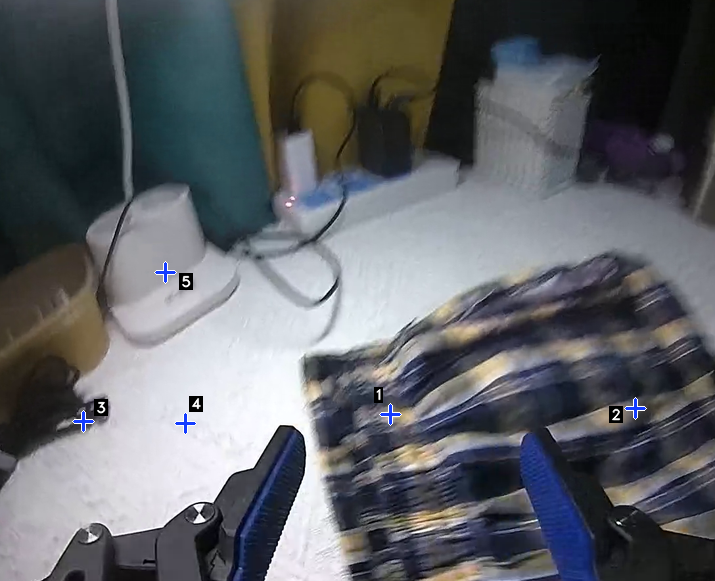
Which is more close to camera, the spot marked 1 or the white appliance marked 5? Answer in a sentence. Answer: Between the spot marked 1 and the white appliance marked 5, the one that comes first in depth is the spot marked 1.
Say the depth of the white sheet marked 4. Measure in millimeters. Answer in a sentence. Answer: In this image, the depth of the white sheet marked 4 is roughly 208 millimeters.
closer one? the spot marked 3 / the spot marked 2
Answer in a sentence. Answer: The nearer to the camera, of the spot marked 3 and the spot marked 2, is the spot marked 2.
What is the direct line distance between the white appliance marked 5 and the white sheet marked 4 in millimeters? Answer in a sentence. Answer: Measured point to point, the white appliance marked 5 and the white sheet marked 4 are 128 millimeters apart.
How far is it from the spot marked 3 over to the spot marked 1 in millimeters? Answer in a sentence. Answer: The segment joining the spot marked 3 and the spot marked 1 has a length of 195 millimeters.
